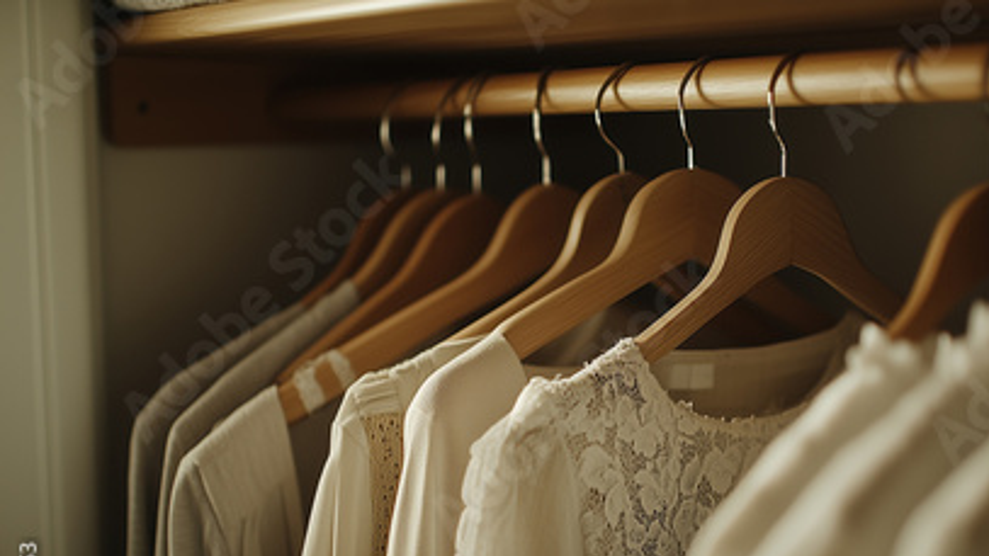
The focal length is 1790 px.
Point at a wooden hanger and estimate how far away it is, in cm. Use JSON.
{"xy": [462, 294], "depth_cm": 132.5}
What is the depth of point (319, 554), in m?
1.242
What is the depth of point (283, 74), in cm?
159.7
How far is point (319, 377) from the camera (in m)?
1.325
